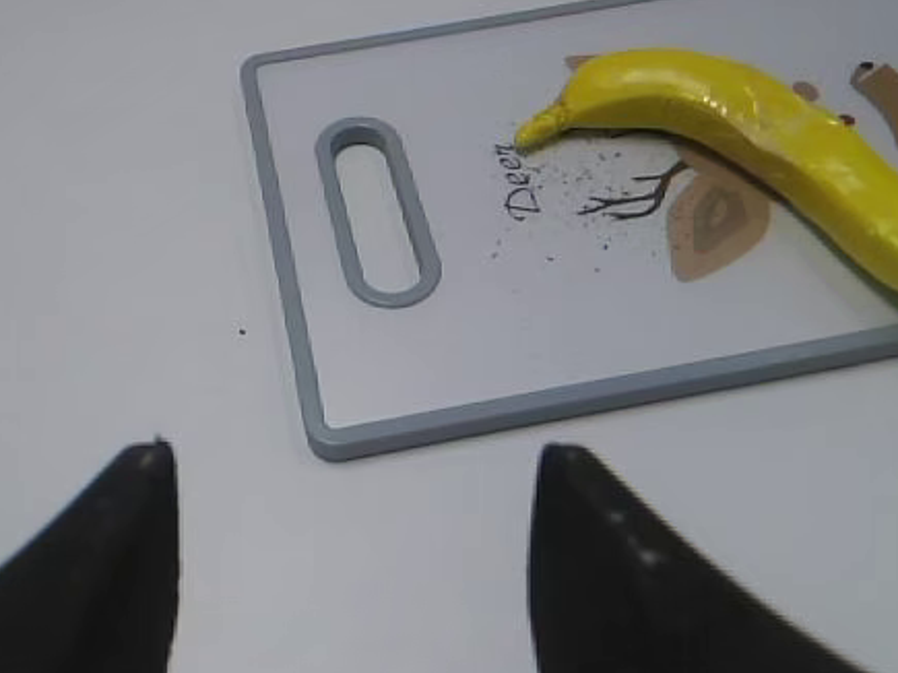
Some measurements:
Ignoring the half of the frame that the part of the cutting board at x=292, y=261 is in, which half remains to look at, left or right?
(A) left (B) right
-> (B) right
Swinging the camera left or right: which one points it more at the cutting board at x=292, y=261?
(A) right (B) left
-> (B) left
